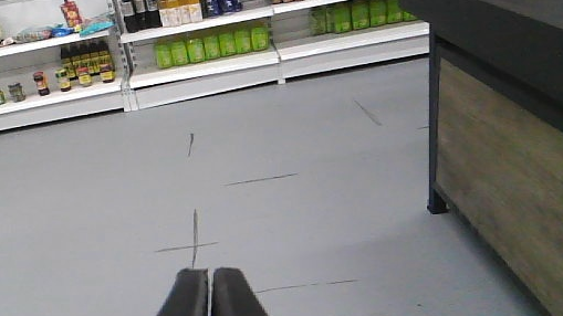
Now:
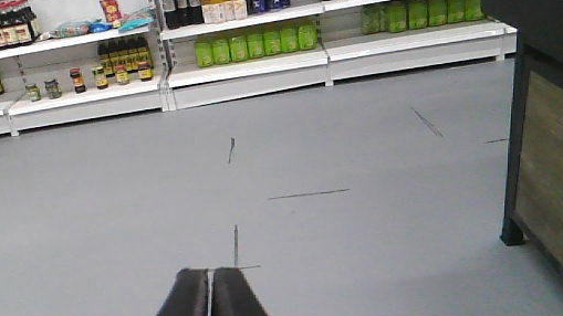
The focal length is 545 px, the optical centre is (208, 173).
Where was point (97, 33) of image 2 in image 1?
[59, 38]
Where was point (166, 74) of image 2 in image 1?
[127, 76]
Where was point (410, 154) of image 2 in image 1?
[353, 141]
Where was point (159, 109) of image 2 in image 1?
[122, 110]
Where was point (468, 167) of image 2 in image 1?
[402, 150]
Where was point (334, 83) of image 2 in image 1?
[286, 81]
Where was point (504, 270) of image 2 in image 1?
[429, 233]
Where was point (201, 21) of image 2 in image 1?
[159, 25]
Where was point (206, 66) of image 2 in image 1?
[165, 68]
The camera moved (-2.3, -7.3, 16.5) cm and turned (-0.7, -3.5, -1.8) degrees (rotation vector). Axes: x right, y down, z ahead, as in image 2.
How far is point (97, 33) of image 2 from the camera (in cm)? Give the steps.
Match in image 1: (59, 38)
Lens distortion: small
Corrected for the turn = (59, 38) rotated by (0.7, 3.5, 1.8) degrees = (98, 29)
Parallax in y = 29 - 33 = -4 px, too small to triangulate
Depth by eye: about 307.5 cm
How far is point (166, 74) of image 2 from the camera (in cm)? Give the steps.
Match in image 1: (127, 76)
Lens distortion: small
Corrected for the turn = (127, 76) rotated by (0.7, 3.5, 1.8) degrees = (164, 68)
Parallax in y = 68 - 74 = -6 px, too small to triangulate
Depth by eye: about 331.4 cm
